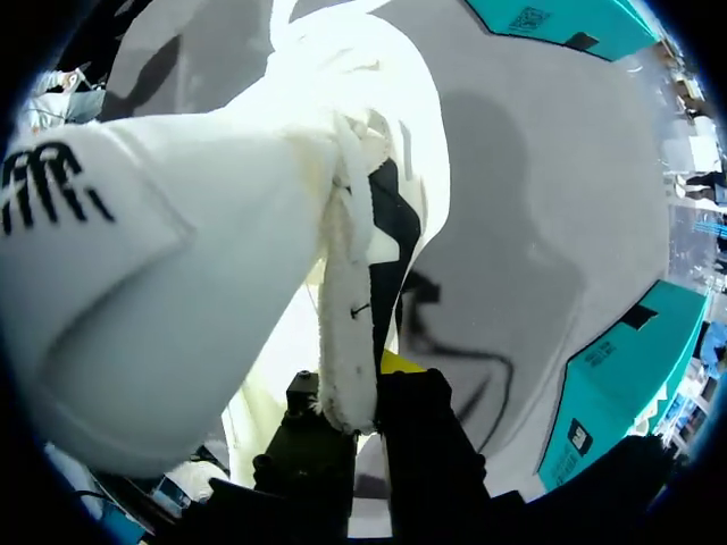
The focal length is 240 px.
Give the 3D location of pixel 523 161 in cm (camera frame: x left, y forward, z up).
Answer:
(-14.0, 17.2, 9.0)

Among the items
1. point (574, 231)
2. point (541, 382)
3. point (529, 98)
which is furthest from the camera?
point (541, 382)

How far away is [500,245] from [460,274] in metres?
0.045

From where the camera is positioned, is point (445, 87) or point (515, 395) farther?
point (515, 395)

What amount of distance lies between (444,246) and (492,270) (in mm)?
51

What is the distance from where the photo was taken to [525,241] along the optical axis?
0.186 m

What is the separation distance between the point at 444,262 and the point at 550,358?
0.189m

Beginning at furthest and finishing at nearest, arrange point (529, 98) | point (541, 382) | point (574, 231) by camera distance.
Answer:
point (541, 382) > point (574, 231) > point (529, 98)

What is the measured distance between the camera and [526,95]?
15.8 centimetres

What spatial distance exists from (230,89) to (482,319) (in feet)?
1.112

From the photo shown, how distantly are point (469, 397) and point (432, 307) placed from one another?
0.126 meters

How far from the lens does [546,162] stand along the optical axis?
0.170 m

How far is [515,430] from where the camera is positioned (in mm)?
229

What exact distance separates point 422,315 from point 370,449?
20.1 cm

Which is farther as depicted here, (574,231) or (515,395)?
(515,395)

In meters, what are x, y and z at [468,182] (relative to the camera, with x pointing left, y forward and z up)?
(-0.082, 0.180, 0.065)

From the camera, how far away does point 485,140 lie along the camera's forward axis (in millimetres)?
172

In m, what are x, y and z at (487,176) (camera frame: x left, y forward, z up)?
(-0.101, 0.178, 0.072)

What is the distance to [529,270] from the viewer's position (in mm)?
190

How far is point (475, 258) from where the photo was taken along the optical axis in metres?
0.191

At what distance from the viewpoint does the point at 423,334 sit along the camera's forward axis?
0.674 ft

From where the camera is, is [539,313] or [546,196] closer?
[546,196]

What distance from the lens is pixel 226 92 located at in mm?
170
